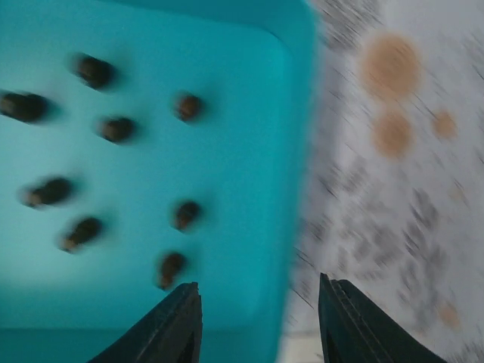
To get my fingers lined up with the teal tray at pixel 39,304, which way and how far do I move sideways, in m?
left 0.129 meters
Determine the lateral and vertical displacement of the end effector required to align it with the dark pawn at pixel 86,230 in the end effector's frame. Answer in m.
left 0.098 meters, then down 0.025 meters
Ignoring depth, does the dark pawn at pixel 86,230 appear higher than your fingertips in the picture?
yes
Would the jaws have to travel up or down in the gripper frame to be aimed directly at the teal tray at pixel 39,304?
down
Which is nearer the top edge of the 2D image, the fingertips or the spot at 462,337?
the fingertips
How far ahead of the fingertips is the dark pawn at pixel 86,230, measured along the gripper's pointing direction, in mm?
72 millimeters
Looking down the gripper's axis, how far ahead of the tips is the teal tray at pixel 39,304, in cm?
6.0 centimeters
